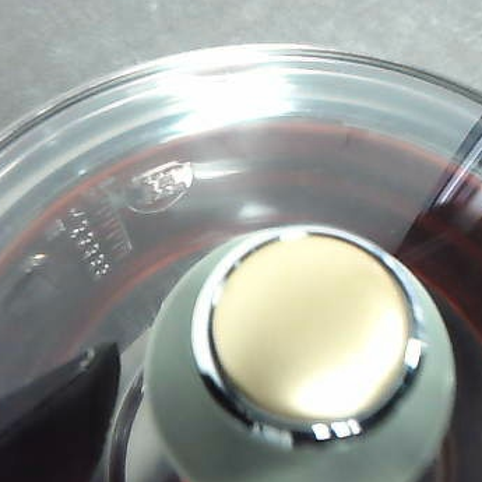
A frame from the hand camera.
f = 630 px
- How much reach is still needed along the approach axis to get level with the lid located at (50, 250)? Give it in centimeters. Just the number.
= 8.4
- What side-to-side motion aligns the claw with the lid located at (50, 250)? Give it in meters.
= left by 0.092
